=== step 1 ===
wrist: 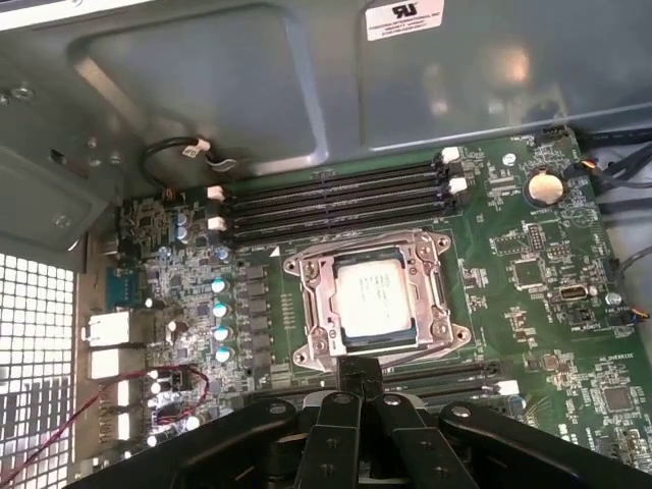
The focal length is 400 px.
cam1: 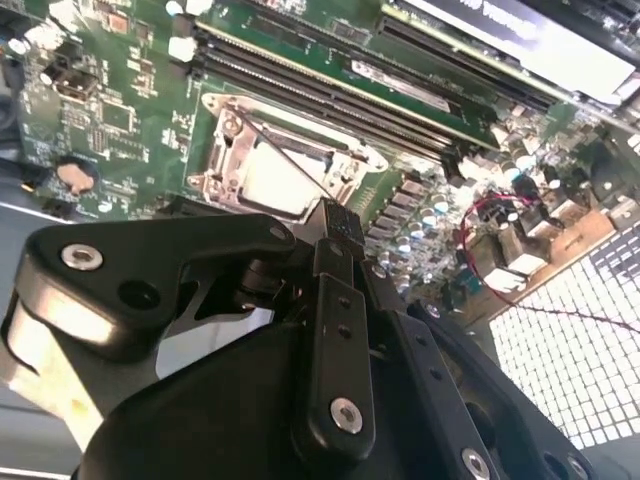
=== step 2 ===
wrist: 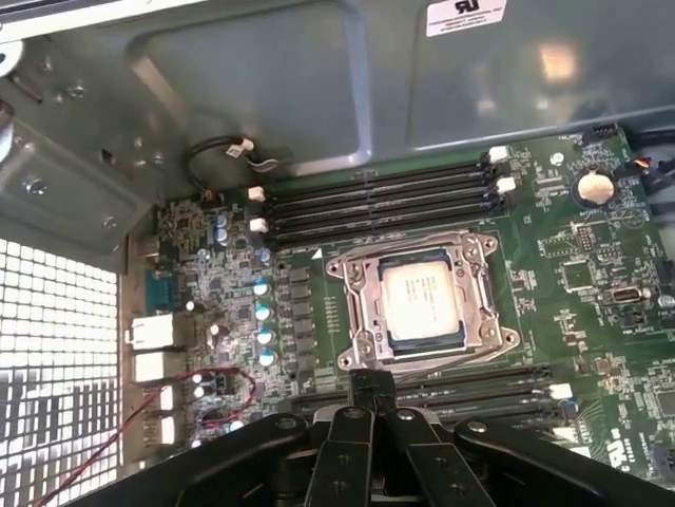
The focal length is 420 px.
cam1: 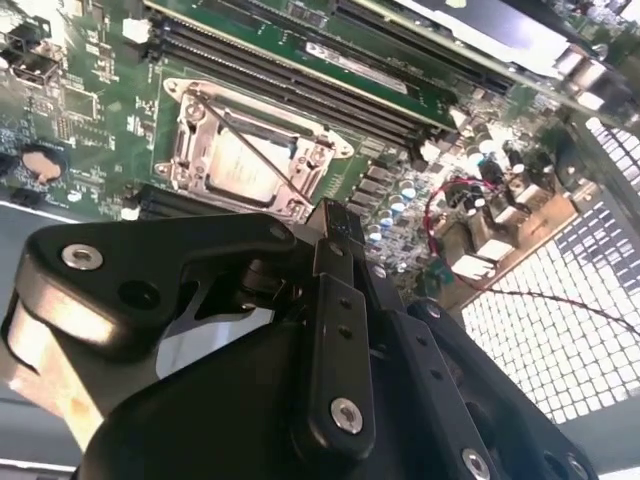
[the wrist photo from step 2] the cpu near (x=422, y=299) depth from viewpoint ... 23.6 cm
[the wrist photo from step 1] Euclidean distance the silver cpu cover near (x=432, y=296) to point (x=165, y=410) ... 16.8 cm
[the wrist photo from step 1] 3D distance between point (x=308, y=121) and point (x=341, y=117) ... 1.8 cm
